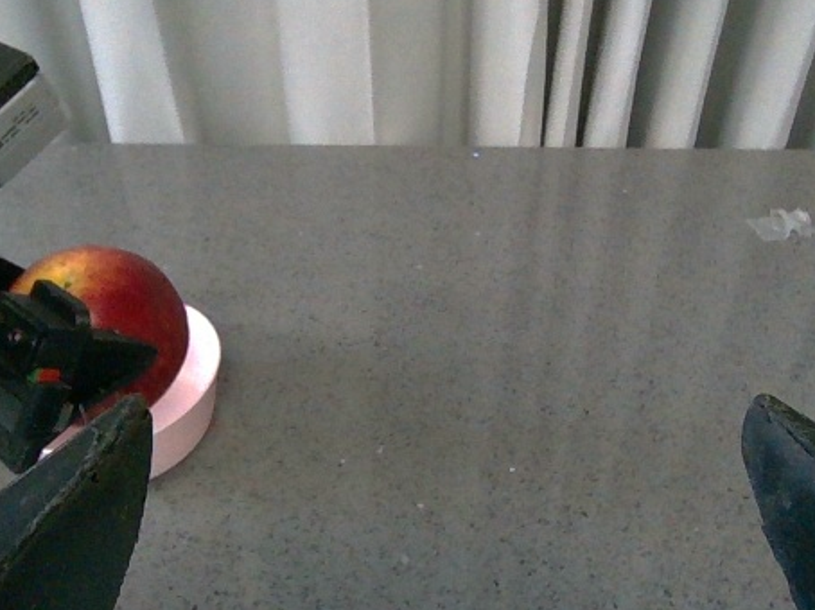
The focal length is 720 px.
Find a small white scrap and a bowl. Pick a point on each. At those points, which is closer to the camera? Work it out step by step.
Small white scrap: pixel (779, 226), depth ~ 59.2 cm
Bowl: pixel (187, 390), depth ~ 38.1 cm
Depths: 38.1 < 59.2
Closer to the camera: bowl
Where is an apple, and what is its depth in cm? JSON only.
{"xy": [108, 302], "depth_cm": 30.5}
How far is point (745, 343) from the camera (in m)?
0.465
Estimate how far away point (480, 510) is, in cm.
35.9
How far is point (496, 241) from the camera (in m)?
0.577
